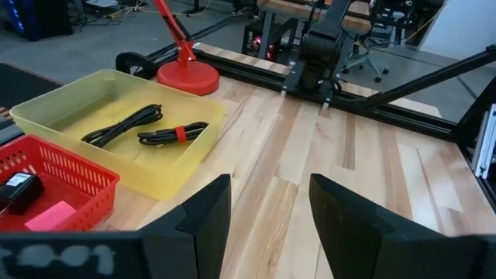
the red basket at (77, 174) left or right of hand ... Left.
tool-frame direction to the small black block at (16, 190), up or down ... Down.
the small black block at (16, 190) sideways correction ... Left 28 cm.
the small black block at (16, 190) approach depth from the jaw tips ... 15 cm.
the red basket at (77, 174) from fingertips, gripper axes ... Left 23 cm; down 9 cm; forward 18 cm.
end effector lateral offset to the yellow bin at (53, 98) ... Left 32 cm.
